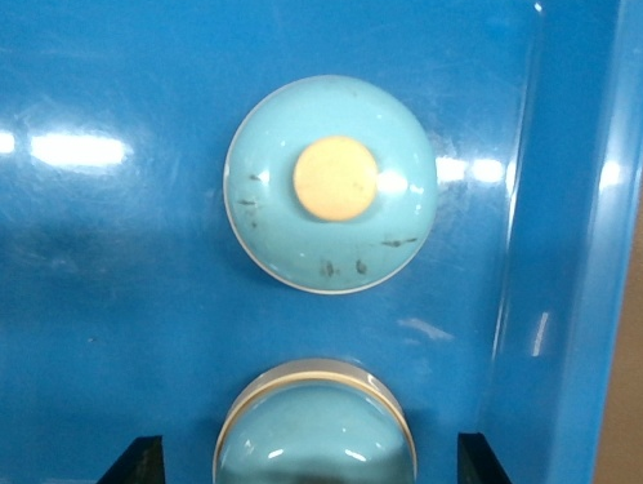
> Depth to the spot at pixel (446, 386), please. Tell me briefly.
About 16.5 cm from the camera.
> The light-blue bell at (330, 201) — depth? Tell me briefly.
Looks like 11.7 cm.
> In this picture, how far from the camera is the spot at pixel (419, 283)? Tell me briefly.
Looks like 16.3 cm.
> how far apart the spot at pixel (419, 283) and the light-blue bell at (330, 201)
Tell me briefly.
5.9 cm
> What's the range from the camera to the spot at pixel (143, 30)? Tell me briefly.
Maybe 15.9 cm.
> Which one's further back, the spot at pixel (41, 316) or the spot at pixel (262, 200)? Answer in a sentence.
It's the spot at pixel (41, 316).
